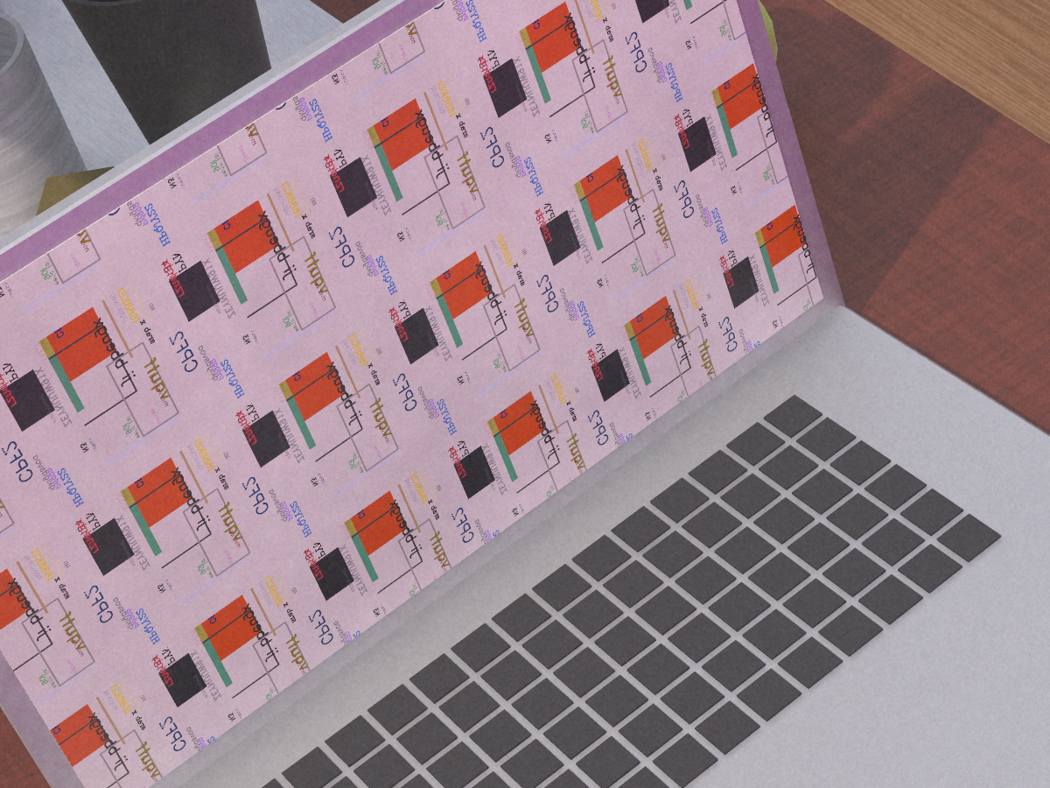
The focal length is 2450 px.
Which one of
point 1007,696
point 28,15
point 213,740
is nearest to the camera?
point 1007,696

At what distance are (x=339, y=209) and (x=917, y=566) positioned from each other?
239 mm

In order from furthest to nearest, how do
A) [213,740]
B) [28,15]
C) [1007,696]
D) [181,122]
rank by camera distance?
[28,15]
[181,122]
[213,740]
[1007,696]

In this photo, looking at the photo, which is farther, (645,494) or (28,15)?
(28,15)

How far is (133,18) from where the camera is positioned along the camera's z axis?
106.3cm

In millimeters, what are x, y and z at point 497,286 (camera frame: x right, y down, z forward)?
(-10, -38, 871)

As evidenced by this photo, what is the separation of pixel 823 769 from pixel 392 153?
0.251 metres

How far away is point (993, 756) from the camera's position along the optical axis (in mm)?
800

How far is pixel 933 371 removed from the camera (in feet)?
3.064

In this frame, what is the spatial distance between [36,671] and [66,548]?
4.5 cm

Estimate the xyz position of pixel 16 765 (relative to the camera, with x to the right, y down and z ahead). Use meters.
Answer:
(-0.190, 0.139, 0.917)

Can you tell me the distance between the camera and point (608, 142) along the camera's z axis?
2.871 ft

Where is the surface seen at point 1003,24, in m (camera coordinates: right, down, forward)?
(0.422, -0.326, 2.161)

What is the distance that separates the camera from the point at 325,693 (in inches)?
35.02

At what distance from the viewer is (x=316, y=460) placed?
2.802ft

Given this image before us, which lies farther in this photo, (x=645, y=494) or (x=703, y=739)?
(x=645, y=494)

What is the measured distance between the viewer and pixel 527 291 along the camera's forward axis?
87.9 centimetres

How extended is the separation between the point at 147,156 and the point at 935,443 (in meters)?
0.316

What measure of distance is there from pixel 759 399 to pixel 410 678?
0.176m

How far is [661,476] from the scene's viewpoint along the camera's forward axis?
928 millimetres

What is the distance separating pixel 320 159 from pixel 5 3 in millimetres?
553

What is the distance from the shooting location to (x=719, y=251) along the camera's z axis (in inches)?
36.41
